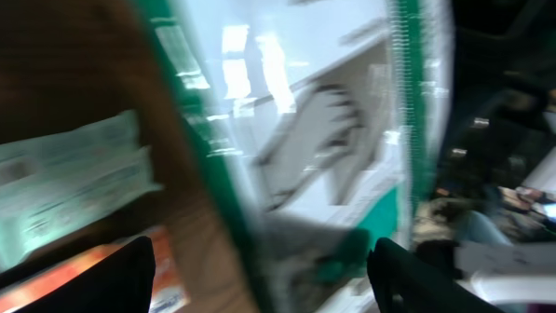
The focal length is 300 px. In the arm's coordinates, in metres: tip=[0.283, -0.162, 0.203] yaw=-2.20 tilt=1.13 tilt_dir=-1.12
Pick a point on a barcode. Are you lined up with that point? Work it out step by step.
Barcode: at (6, 173)
Where the gripper would land if lowered vertically: (62, 276)
Error right in the image ≈ -0.057 m
Error up in the image ≈ 0.063 m
Image right, in the arm's axes = (cos(yaw), sin(yaw)) = (cos(-2.20), sin(-2.20)) = (-0.589, -0.808)
Image up, in the arm's axes = (-sin(yaw), cos(yaw)) = (0.808, -0.589)
Move = error right × image right + error up × image up = -0.057 × (-0.589, -0.808) + 0.063 × (0.808, -0.589) = (0.084, 0.009) m
Target = tip + move = (0.283, -0.162) + (0.084, 0.009) = (0.367, -0.153) m
Length of the move = √(0.084² + 0.009²) = 0.084 m
Lined up (within 0.02 m)? 0.084 ≥ 0.02, so no
